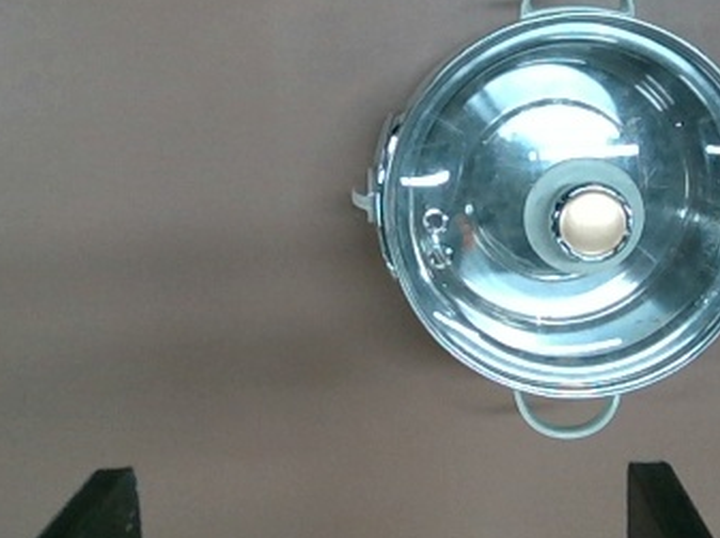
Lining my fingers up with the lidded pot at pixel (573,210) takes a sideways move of 0.096 meters to the right.
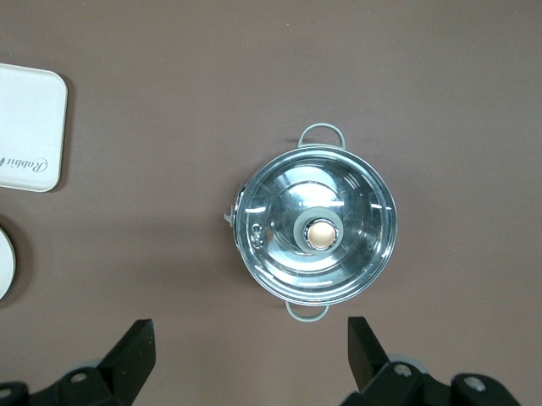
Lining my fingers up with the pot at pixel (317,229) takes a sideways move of 0.077 meters to the right.
